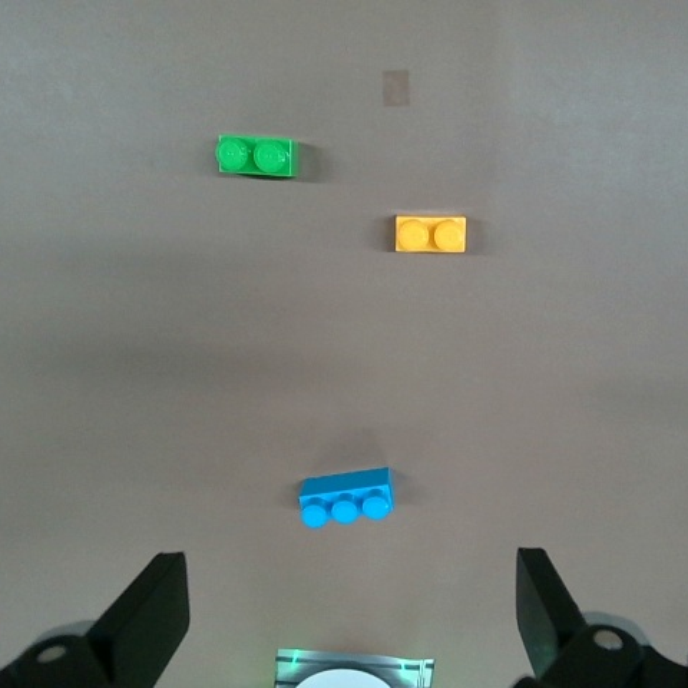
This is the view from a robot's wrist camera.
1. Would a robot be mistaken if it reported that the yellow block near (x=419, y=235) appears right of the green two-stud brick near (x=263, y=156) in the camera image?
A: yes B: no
B
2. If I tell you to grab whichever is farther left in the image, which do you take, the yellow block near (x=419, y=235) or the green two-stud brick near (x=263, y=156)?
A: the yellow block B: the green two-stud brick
B
